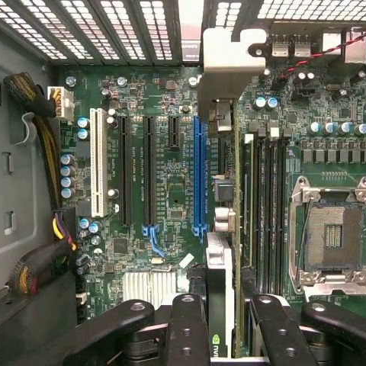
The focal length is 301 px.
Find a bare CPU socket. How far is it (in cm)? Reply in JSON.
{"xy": [337, 237], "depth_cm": 25.8}
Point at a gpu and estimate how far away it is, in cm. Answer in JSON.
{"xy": [219, 267], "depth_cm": 13.3}
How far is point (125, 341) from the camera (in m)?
0.092
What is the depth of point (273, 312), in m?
0.097
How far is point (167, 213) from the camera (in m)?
0.253
